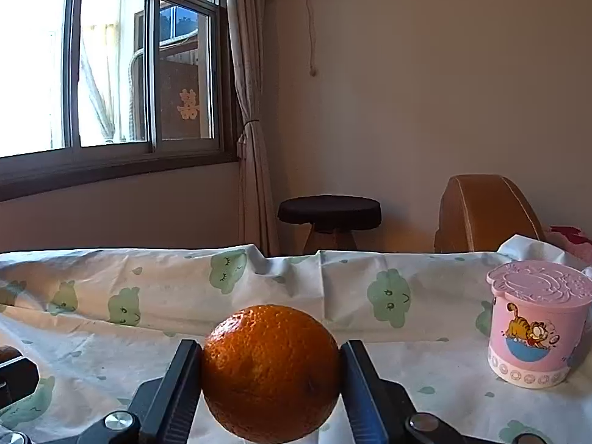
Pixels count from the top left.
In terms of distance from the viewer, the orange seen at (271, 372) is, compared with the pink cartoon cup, closer.
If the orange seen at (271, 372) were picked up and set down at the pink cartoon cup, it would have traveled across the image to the right.
